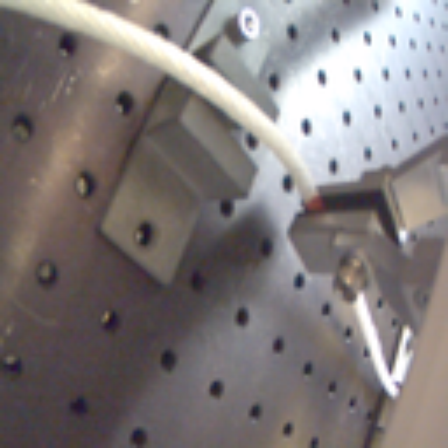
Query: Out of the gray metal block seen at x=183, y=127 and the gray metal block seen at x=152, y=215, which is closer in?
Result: gray metal block seen at x=183, y=127
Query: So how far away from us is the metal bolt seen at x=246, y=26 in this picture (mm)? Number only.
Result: 142
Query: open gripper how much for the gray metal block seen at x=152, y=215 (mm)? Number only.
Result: 29
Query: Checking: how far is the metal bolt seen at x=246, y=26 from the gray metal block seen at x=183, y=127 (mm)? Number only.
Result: 61
